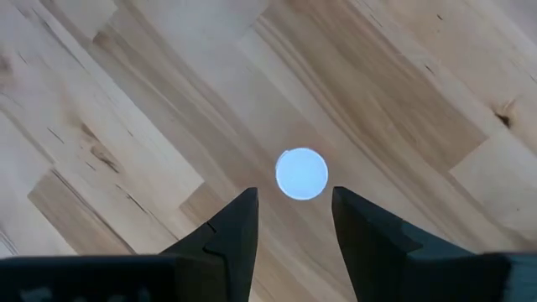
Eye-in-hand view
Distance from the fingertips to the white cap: 3.0 centimetres.
